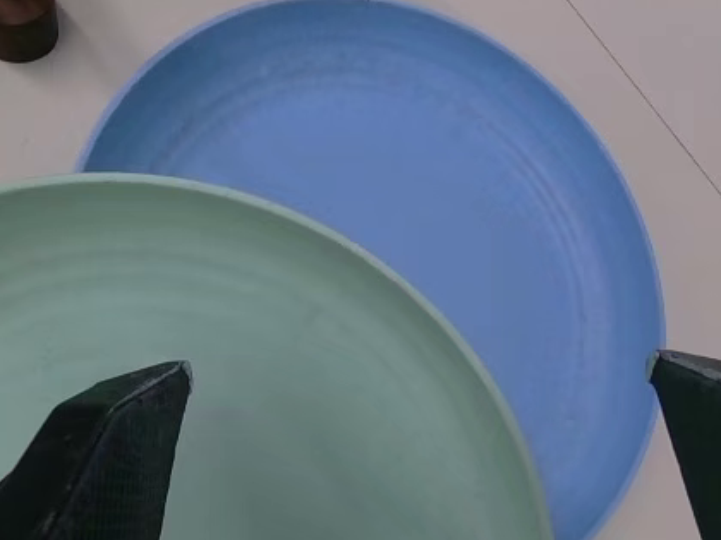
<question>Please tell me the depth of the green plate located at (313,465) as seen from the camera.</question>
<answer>17.1cm</answer>
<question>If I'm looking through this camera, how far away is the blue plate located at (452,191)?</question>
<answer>24.5cm</answer>
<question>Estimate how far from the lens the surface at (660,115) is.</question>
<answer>29.9cm</answer>
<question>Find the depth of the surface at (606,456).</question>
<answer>21.7cm</answer>
